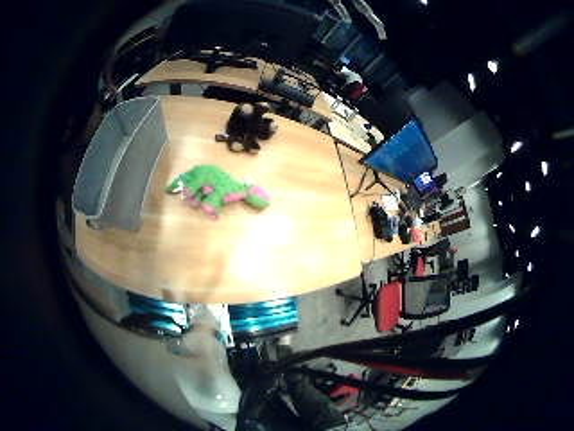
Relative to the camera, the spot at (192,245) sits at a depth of 27.3 cm.
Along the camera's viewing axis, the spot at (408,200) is 110.7 cm out.
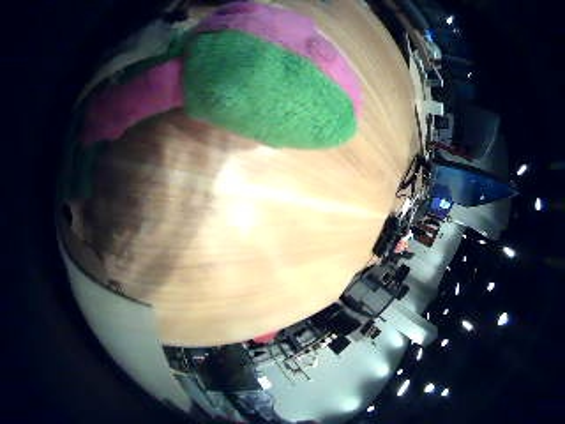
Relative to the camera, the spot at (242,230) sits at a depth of 10.0 cm.
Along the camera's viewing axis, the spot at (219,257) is 9.6 cm out.
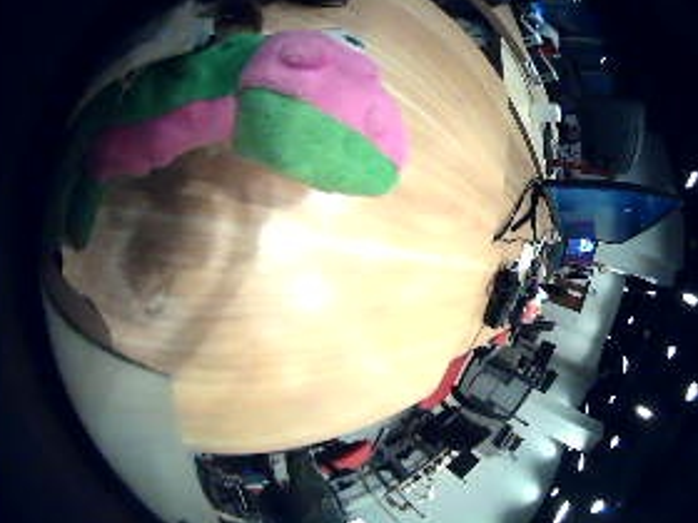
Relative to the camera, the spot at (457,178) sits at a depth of 20.9 cm.
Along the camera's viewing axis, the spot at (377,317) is 21.3 cm out.
